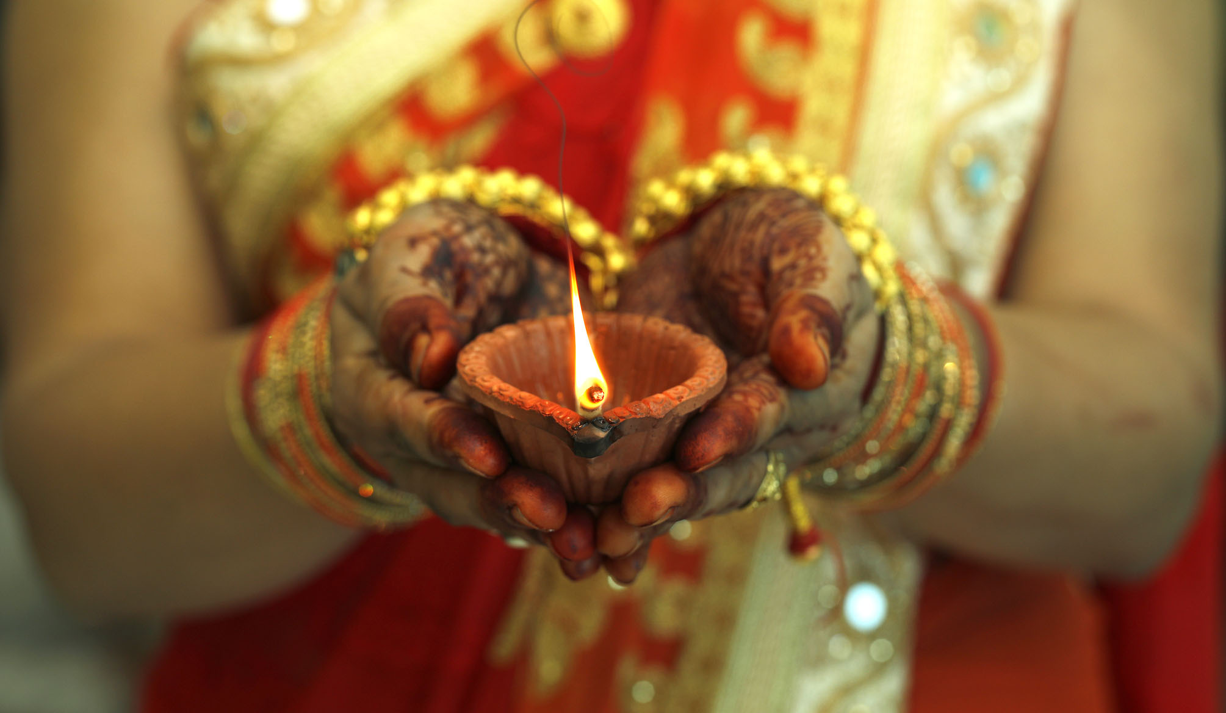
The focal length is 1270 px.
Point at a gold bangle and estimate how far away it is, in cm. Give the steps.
Position in the image: (505, 205)
Endpoints: (380, 190), (633, 254)
Size in the image = sqrt((633 - 380)^2 + (254 - 190)^2) = 261 px
Actual size: about 7.7 cm
Depth = focal length * actual size / size in the image = 1270 * 7.7 / 261 = 37.5 cm
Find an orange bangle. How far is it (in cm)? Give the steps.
Position in the image: (303, 421)
Endpoints: (266, 320), (354, 524)
Size in the image = sqrt((354 - 266)^2 + (524 - 320)^2) = 222 px
Actual size: about 6.8 cm
Depth = focal length * actual size / size in the image = 1270 * 6.8 / 222 = 38.9 cm
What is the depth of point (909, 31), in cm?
47.3
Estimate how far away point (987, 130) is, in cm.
47.2
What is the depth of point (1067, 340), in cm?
43.6
